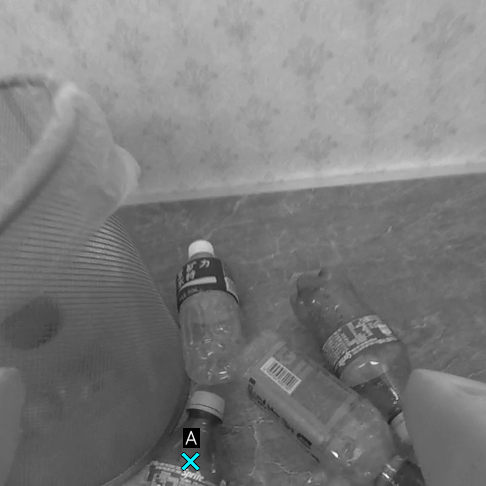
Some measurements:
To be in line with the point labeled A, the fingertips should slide 18 millimetres to the left.
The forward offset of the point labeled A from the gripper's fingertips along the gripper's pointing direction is 123 millimetres.
